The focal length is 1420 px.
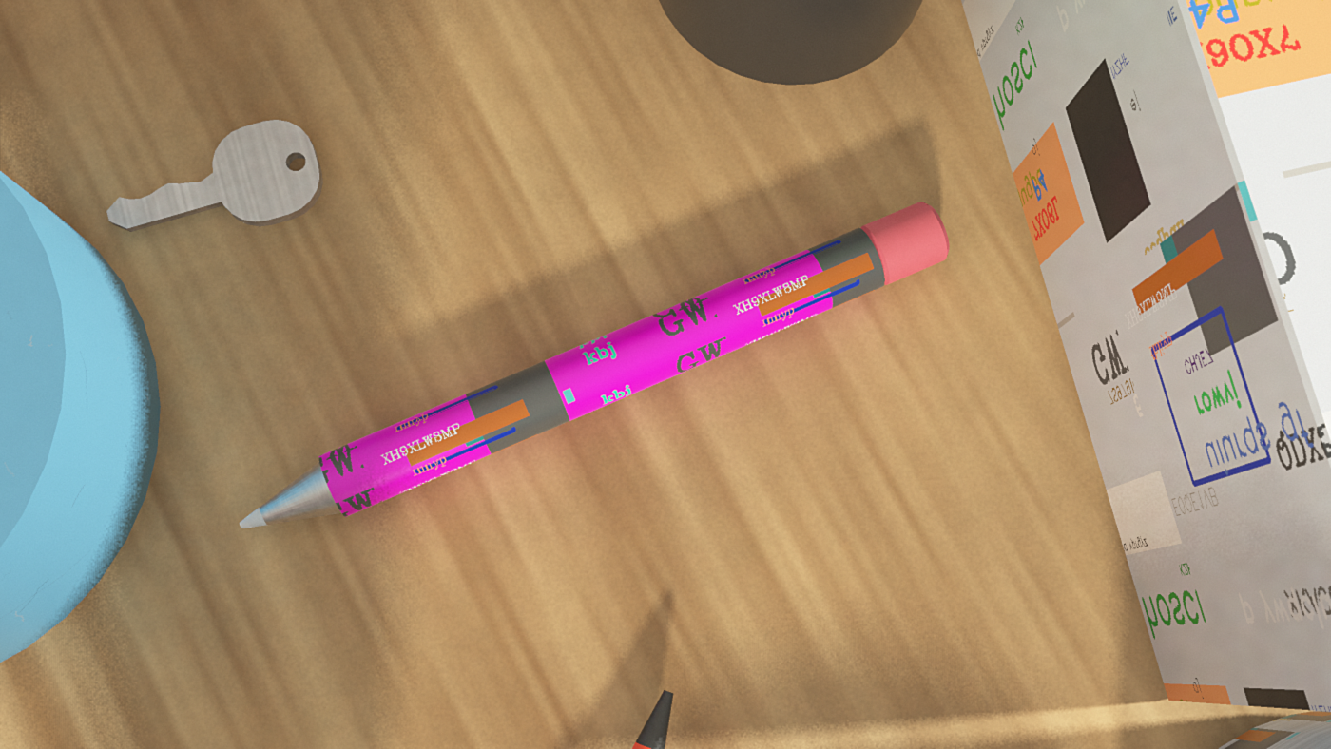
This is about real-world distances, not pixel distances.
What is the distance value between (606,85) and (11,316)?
124mm

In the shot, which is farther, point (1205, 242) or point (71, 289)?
point (71, 289)

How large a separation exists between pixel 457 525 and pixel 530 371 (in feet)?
0.110

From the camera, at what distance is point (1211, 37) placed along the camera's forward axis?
205 millimetres

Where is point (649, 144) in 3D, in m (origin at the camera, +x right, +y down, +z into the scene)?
(-0.003, -0.047, 0.292)

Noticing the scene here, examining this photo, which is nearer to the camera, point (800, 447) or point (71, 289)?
point (71, 289)

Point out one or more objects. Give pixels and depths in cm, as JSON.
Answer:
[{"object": "key", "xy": [239, 182], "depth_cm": 28.5}]

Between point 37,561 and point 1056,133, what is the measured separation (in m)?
0.196

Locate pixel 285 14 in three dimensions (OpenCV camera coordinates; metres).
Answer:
(-0.079, -0.075, 0.296)

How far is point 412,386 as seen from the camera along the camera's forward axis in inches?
11.06

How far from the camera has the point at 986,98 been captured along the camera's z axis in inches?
11.66

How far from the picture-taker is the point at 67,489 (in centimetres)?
23.9

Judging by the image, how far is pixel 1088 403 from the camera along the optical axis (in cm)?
27.9

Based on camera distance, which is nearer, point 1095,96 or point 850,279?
point 1095,96

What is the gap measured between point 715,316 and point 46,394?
118mm

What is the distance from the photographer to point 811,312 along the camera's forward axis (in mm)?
277

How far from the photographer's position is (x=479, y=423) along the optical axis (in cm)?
26.7

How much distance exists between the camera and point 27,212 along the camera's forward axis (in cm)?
23.7
